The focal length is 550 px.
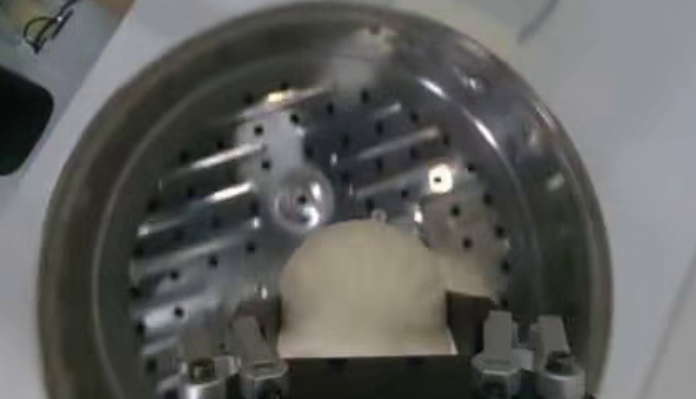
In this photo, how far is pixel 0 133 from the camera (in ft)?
3.010

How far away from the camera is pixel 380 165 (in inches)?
14.52

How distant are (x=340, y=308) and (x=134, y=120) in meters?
0.169

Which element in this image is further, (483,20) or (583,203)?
(483,20)

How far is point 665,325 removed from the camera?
53.4cm

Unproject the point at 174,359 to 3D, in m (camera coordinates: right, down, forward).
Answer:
(-0.107, 0.098, 0.337)

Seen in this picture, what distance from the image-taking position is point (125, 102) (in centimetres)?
29.1

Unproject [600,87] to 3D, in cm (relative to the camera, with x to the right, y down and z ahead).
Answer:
(25.8, -11.5, 55.7)

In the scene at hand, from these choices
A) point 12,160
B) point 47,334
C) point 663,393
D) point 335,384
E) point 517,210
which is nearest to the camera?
point 335,384

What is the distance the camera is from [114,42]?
1.615ft

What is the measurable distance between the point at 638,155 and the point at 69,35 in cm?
98.0

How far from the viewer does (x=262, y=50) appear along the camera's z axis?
1.101 ft

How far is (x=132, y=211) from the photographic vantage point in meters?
0.335

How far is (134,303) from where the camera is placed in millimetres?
338

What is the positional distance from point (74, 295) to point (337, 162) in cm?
17.5

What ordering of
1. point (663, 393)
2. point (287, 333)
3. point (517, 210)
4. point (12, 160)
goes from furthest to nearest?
point (12, 160) > point (663, 393) > point (517, 210) > point (287, 333)

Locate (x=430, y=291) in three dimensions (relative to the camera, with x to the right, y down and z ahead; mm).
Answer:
(35, 39, 232)

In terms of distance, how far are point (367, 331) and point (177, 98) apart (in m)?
0.189

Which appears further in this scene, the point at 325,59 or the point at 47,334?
the point at 325,59

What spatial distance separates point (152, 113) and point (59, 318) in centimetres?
12.1

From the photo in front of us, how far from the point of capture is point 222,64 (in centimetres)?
32.8

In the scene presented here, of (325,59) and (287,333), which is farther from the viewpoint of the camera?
(325,59)

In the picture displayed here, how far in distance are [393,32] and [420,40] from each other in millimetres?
16
